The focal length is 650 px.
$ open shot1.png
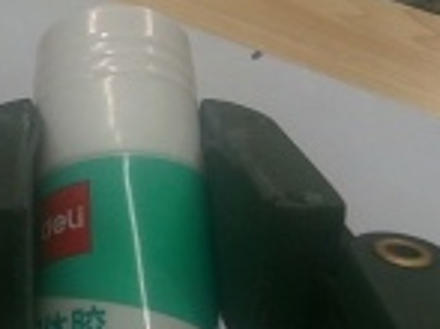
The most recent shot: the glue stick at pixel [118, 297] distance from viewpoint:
3.1 inches.
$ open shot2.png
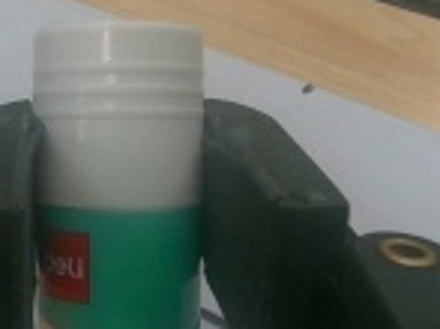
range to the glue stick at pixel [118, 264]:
3.3 inches.
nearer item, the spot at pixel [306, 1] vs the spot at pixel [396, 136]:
The spot at pixel [396, 136].
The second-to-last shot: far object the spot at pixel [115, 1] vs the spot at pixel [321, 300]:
The spot at pixel [115, 1].
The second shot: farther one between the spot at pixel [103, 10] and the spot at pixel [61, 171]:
The spot at pixel [103, 10].
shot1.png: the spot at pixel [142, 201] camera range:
3.4 inches.
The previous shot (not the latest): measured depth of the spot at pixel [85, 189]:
3.4 inches.
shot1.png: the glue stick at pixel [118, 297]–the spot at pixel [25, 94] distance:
8.8 inches.
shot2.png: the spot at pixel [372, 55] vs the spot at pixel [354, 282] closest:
The spot at pixel [354, 282].
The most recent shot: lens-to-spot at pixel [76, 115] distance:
3.5 inches.
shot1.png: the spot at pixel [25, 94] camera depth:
11.1 inches.
